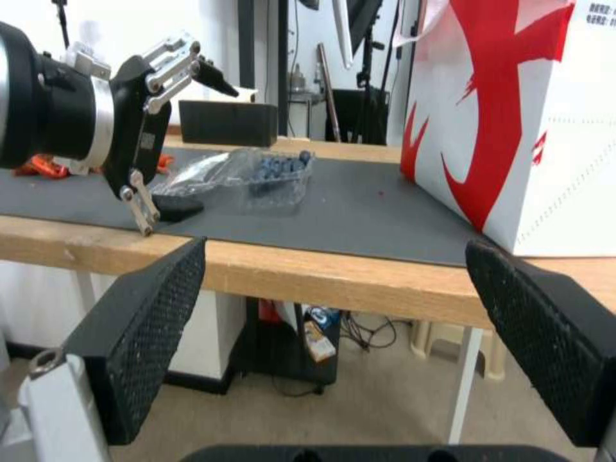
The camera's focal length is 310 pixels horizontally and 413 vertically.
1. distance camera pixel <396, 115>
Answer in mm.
About 2596 millimetres.
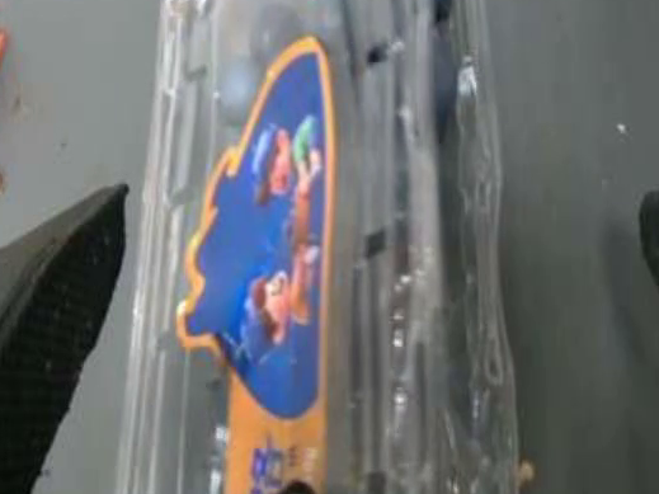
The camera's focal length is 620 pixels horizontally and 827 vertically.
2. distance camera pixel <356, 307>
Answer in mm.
About 141 millimetres.
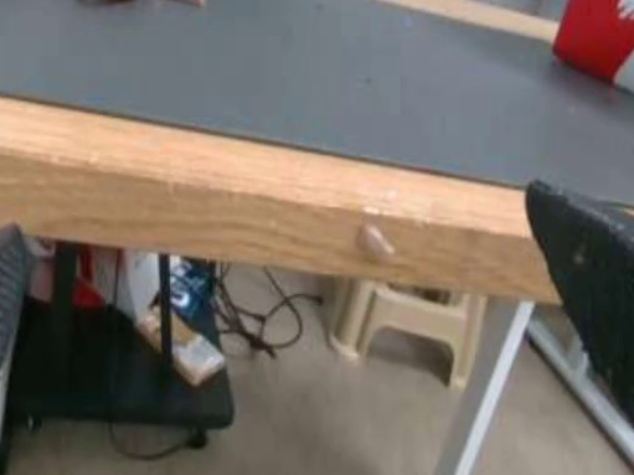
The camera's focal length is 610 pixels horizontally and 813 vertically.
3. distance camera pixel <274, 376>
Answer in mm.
About 1443 millimetres.
